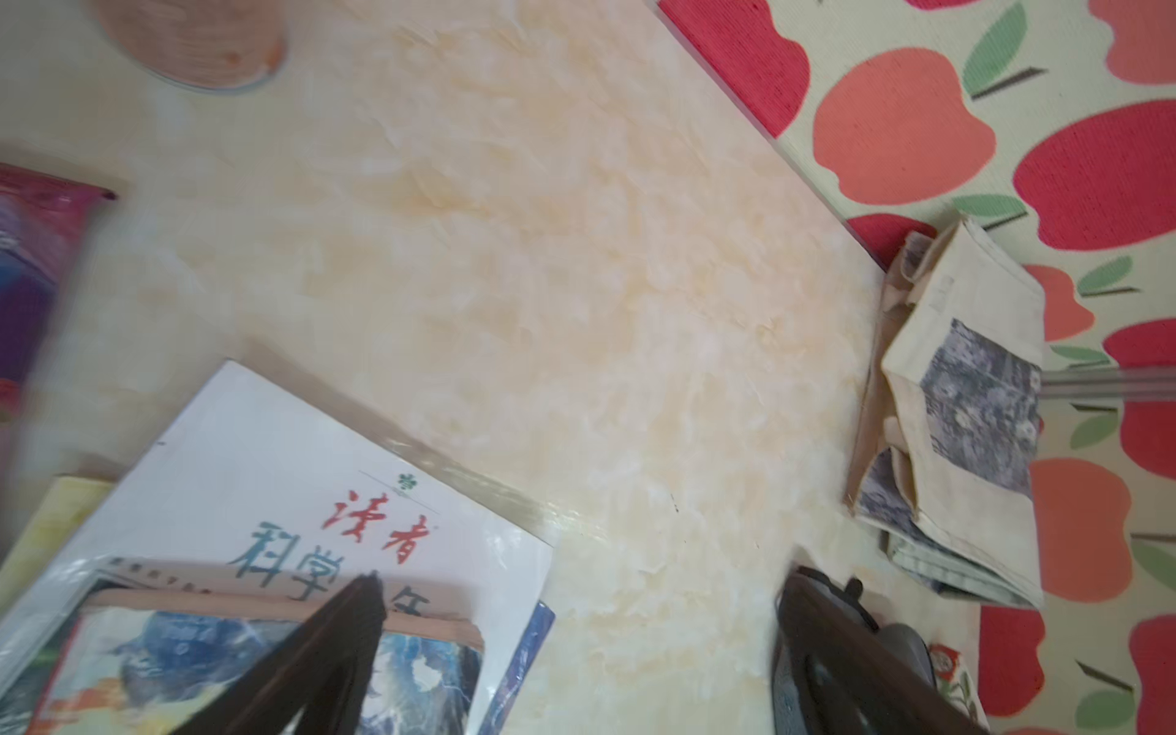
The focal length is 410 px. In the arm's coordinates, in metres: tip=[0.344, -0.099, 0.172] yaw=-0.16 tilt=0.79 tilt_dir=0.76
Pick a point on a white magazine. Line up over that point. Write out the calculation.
White magazine: pixel (306, 471)
Spot straight below the gripper: (440, 495)
Error right in the image ≈ -0.059 m
Error up in the image ≈ 0.016 m
Image right, in the arm's axes = (cos(yaw), sin(yaw)) = (cos(-0.16), sin(-0.16)) = (0.987, -0.159)
Image up, in the arm's axes = (-sin(yaw), cos(yaw)) = (0.159, 0.987)
Move = error right × image right + error up × image up = -0.059 × (0.987, -0.159) + 0.016 × (0.159, 0.987) = (-0.056, 0.025) m
Target = tip + move = (0.344, -0.099) + (-0.056, 0.025) = (0.288, -0.074) m
Distance to move = √((-0.056)² + 0.025²) = 0.061 m
Lined up before the move (within 0.02 m)? 0.061 ≥ 0.02, so no
